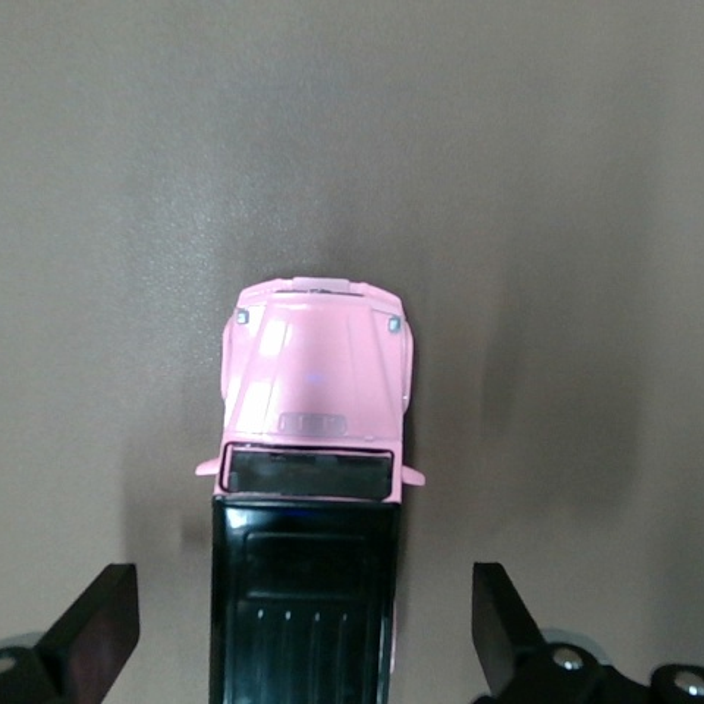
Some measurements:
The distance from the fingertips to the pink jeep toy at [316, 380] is six centimetres.
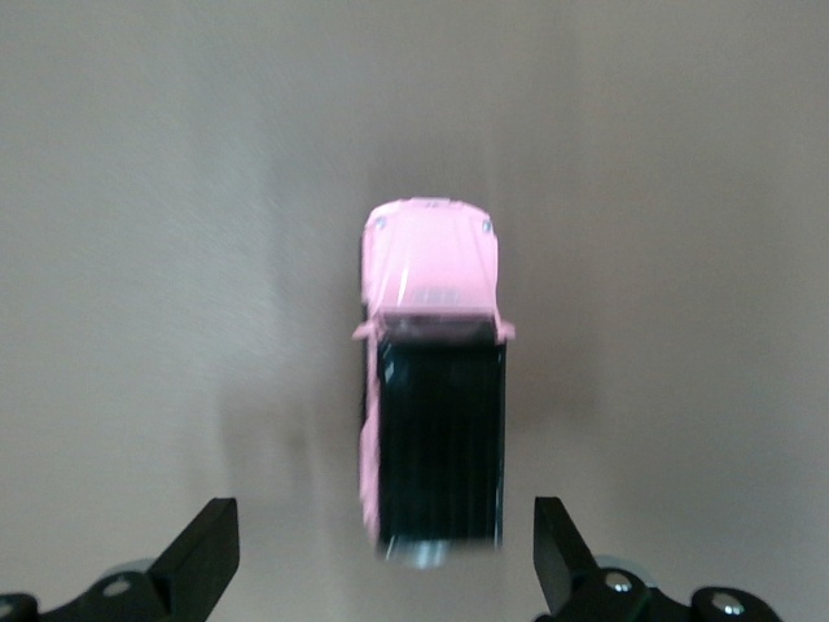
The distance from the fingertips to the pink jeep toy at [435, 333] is seven centimetres.
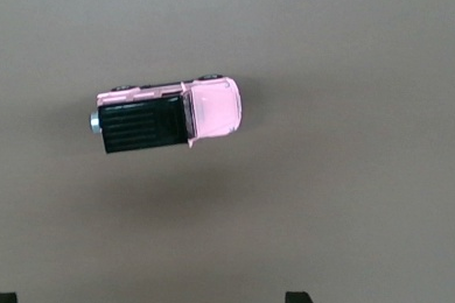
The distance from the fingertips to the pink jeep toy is twenty-three centimetres.
